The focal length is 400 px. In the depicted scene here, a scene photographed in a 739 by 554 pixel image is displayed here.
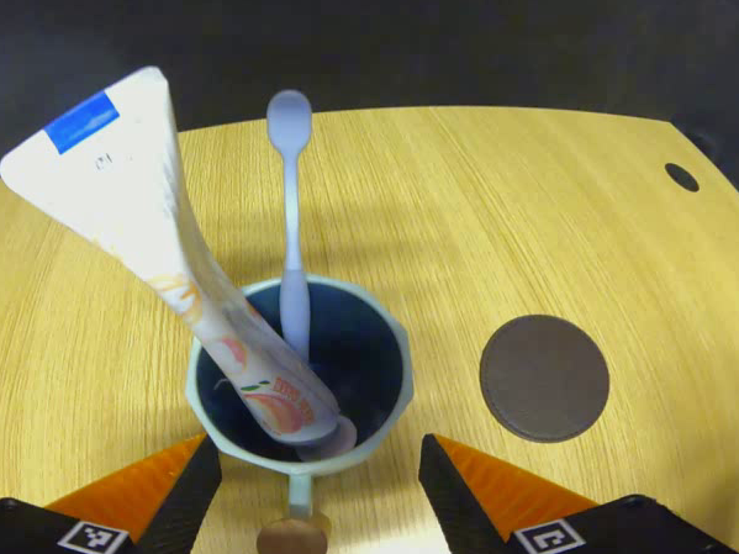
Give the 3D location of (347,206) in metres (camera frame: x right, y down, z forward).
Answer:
(-0.019, -0.070, 0.340)

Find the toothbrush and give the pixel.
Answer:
(290,212)

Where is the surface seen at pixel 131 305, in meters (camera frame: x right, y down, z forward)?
(-0.183, 0.026, 0.265)

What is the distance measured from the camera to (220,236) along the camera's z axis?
315 mm

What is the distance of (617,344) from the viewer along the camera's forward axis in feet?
0.864

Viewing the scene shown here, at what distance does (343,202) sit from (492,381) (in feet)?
0.688

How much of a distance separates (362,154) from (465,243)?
15.4cm

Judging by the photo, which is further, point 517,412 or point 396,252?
point 396,252

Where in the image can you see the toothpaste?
(167, 243)

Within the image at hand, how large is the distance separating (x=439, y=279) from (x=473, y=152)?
0.197m

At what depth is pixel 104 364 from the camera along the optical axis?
0.758ft

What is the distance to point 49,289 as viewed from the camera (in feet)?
0.870

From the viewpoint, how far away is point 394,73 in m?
0.366

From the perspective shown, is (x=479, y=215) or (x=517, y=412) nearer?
(x=517, y=412)

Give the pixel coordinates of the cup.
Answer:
(368, 369)

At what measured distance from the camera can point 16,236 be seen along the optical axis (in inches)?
11.74

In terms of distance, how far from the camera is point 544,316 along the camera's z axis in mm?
276

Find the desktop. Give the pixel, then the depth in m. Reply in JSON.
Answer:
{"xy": [24, 362], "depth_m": 0.219}

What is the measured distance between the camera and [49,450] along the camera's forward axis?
0.593 ft

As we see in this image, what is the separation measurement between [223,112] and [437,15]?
0.822ft

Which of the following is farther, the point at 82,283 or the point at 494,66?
the point at 494,66

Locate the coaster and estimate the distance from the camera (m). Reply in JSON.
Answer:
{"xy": [544, 376], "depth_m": 0.245}
